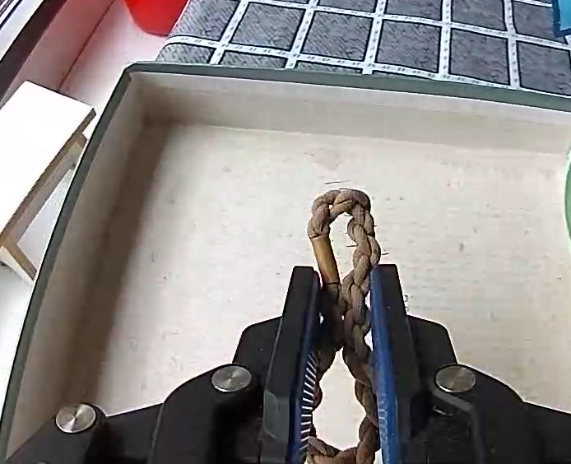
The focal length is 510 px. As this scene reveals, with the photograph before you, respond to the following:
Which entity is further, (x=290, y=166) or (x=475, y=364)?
(x=290, y=166)

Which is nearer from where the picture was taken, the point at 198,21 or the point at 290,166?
the point at 290,166

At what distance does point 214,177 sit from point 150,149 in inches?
1.27

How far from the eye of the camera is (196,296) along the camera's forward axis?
0.190 metres

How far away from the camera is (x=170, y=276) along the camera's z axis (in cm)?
19.4

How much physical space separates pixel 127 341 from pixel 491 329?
5.33 inches

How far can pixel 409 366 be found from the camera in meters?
0.081

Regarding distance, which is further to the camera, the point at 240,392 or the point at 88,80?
the point at 88,80

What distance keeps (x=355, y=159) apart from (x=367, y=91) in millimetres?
30

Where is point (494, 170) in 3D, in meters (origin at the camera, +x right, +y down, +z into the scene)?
(0.092, -0.025, 0.209)

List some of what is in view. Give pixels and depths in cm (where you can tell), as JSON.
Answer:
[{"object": "open box", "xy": [258, 188], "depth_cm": 21.1}, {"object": "brown braided bracelet", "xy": [341, 237]}]

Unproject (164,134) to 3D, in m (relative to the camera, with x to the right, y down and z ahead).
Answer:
(-0.056, -0.043, 0.224)

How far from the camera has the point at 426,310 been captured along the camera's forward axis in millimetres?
181

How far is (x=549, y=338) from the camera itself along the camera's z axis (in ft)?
0.566

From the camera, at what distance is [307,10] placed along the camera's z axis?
270 millimetres

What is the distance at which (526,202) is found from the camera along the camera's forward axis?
0.657 feet

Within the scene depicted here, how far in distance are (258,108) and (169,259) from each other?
76 mm

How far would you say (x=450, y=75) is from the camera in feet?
0.792
